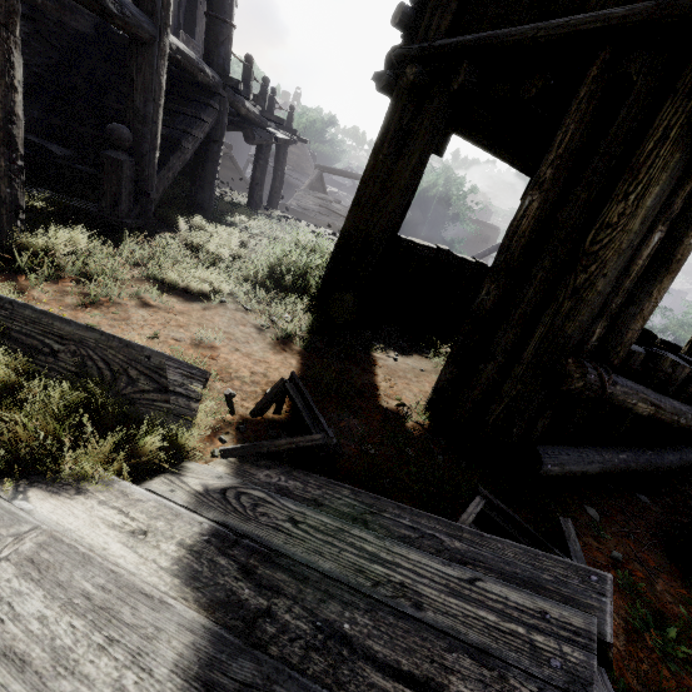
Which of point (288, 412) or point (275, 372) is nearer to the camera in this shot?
point (288, 412)

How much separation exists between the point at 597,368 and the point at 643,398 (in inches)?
29.1

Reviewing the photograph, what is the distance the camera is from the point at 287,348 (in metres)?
3.78

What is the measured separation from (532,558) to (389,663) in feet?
2.85

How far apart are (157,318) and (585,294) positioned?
3.27m

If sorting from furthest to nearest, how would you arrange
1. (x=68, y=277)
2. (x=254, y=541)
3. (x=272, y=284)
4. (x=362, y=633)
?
(x=272, y=284)
(x=68, y=277)
(x=254, y=541)
(x=362, y=633)

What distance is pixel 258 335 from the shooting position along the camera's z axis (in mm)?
3817

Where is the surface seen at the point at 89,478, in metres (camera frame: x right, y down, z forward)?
(-1.08, 0.56, 1.65)

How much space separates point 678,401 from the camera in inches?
139

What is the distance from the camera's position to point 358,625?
97 centimetres

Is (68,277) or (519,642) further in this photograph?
(68,277)

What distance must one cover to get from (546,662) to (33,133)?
318 inches

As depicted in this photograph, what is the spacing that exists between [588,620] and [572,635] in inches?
4.4

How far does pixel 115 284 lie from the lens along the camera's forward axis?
12.4ft

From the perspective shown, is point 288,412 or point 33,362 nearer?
point 33,362

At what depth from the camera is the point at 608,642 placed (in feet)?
3.67

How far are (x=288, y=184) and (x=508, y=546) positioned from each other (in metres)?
48.1

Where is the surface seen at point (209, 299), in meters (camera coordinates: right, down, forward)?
(-1.45, -0.49, 4.25)

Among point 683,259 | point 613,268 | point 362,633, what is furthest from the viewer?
point 683,259

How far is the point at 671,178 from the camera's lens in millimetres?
2361

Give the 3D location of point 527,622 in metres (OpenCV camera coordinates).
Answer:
(0.48, 0.74, 1.04)

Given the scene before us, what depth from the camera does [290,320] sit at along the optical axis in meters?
4.15

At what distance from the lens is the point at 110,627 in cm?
84
